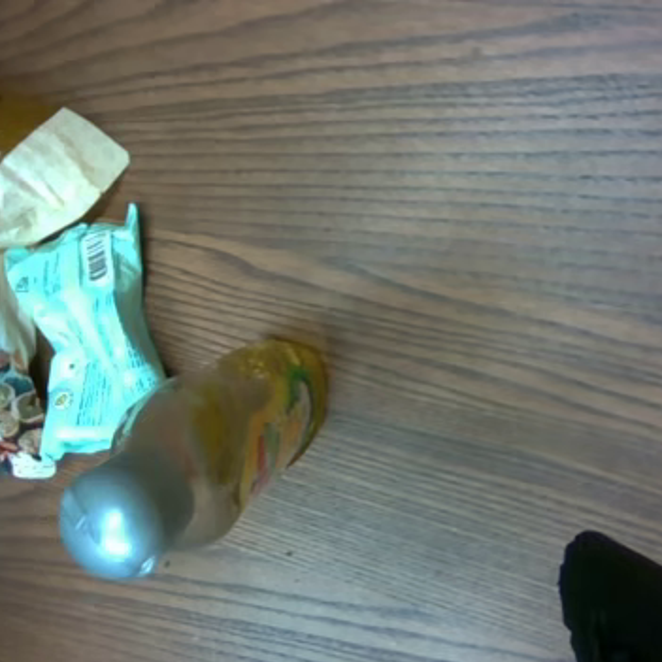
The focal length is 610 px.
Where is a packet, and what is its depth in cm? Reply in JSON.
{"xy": [4, 166], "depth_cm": 29.1}
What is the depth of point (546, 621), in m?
0.285
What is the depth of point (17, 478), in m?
0.372
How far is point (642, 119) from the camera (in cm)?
25.1
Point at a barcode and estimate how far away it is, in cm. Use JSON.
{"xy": [97, 242], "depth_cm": 30.8}
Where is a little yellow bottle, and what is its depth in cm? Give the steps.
Location: (210, 436)
Endpoints: (141, 402), (246, 504)
Span in pixels = √((246 − 141)² + (504 − 402)²) = 146 px
Real span ≈ 4.8 cm
Distance = focal length × real span ÷ span in pixels = 610 × 4.8 ÷ 146 = 20.1 cm
